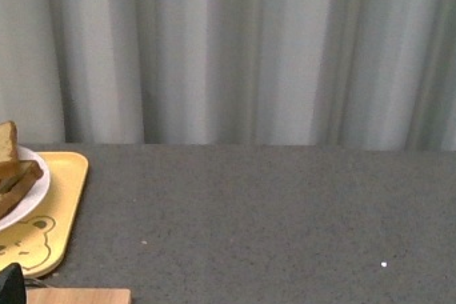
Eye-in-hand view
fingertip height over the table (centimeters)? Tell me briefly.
I'd estimate 28.1 cm.
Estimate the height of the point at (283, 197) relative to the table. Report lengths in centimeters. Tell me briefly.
It's 0.0 cm up.
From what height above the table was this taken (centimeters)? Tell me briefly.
The camera is at 35.1 cm.
